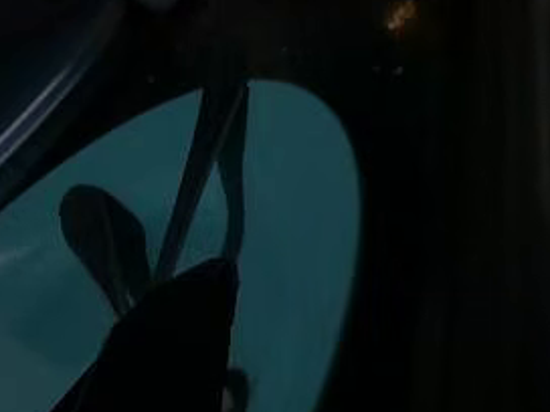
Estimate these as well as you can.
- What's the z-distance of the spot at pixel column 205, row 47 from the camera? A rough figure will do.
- 0.34 metres
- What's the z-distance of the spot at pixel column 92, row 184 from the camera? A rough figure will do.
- 0.27 metres
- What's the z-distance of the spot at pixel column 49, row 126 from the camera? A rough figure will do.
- 0.37 metres
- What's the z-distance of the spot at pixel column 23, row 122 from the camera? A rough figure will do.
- 0.37 metres
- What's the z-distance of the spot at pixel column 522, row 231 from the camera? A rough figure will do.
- 0.18 metres
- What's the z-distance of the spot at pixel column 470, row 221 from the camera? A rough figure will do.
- 0.17 metres
